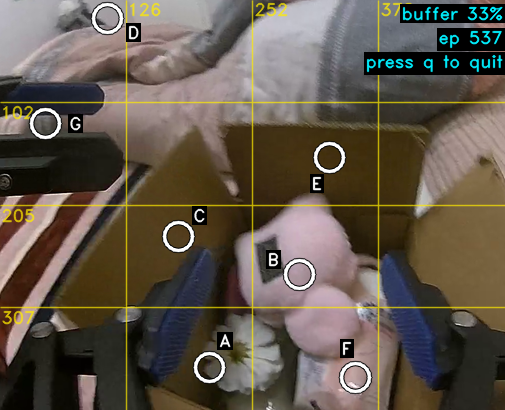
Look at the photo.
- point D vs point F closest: point F
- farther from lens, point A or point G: point G
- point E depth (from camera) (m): 0.188
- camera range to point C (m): 0.190
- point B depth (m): 0.174
